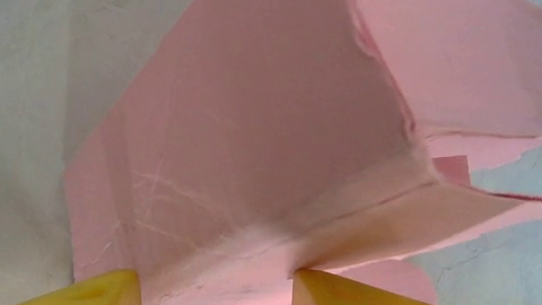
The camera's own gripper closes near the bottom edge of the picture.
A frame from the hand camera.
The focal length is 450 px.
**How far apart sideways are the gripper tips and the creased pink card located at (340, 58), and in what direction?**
1.6 centimeters to the right.

